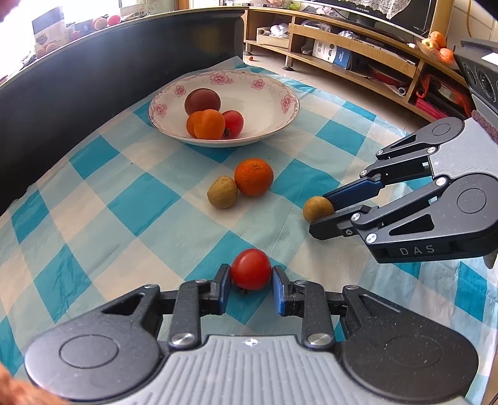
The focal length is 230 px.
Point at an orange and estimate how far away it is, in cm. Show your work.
Position in the image: (253, 176)
Edges: (239, 163), (267, 190)
Apparent span = √((267 − 239)² + (190 − 163)²) = 39 px
Physical span ≈ 3.3 cm
Distance from the camera = focal length × physical span ÷ apparent span = 230 × 3.3 ÷ 39 = 19.5 cm
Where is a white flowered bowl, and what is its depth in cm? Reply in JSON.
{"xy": [268, 106], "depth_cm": 28.3}
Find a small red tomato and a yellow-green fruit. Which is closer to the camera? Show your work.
Small red tomato: pixel (251, 267), depth ≈ 13.9 cm
Yellow-green fruit: pixel (222, 194), depth ≈ 19.2 cm
Comparison: 13.9 < 19.2
Closer: small red tomato
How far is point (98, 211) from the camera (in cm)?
19.0
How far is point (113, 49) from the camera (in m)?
0.211
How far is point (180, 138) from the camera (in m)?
0.204
